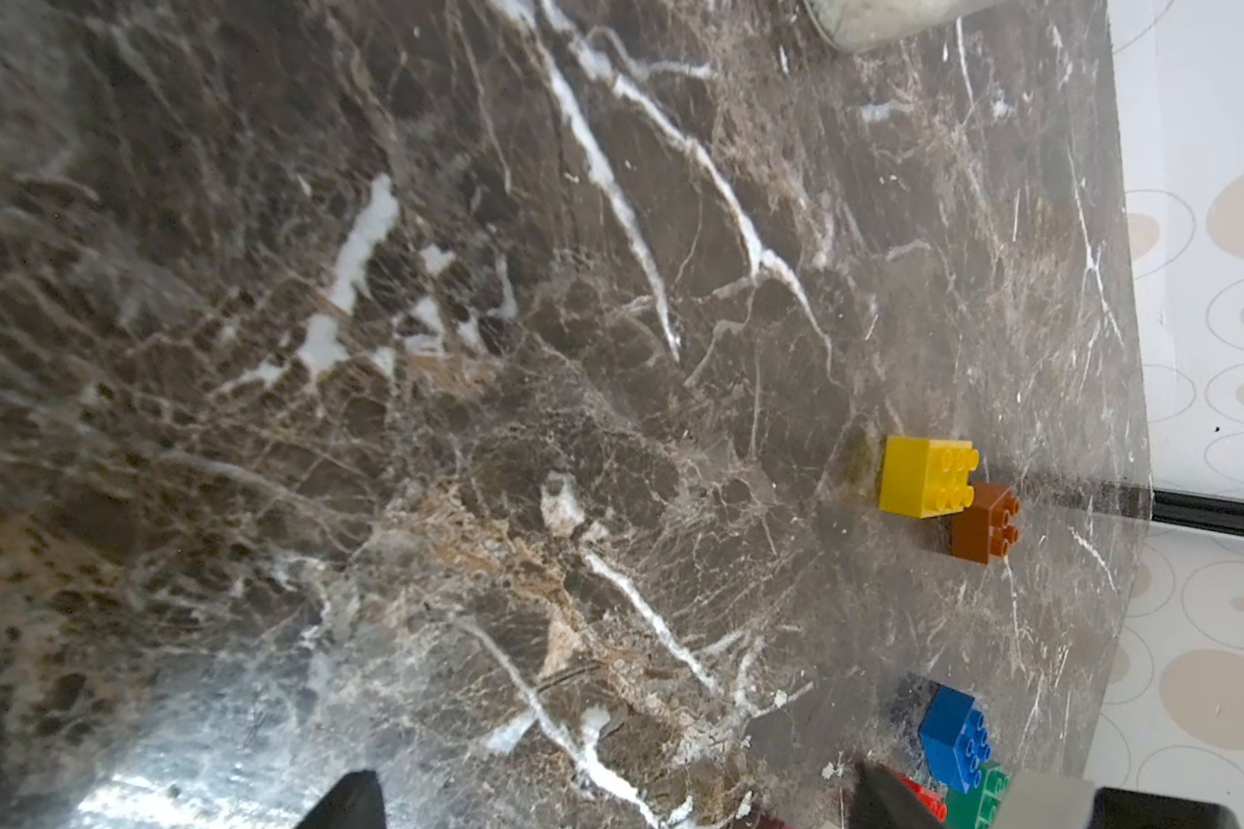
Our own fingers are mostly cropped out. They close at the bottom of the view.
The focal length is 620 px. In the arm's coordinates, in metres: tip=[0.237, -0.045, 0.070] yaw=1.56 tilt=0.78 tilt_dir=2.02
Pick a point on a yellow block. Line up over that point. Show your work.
Yellow block: at (925, 482)
Spot straight below the gripper: (432, 659)
Offset right in the picture ≈ 0.215 m
Offset up in the picture ≈ 0.013 m
Picture right, in the arm's axes = (cos(yaw), sin(yaw)) = (cos(1.56), sin(1.56)) = (0.011, 1.000)
Picture up, in the arm's axes = (-sin(yaw), cos(yaw)) = (-1.000, 0.011)
Move = offset right * picture right + offset up * picture up = 0.215 * (0.011, 1.000) + 0.013 * (-1.000, 0.011) = (-0.011, 0.215) m
New position = tip + move = (0.237, -0.045) + (-0.011, 0.215) = (0.226, 0.170) m
Distance to move = sqrt((-0.011)^2 + 0.215^2) = 0.215 m
Already lined up (within 0.02 m)? 0.215 >= 0.02, so no
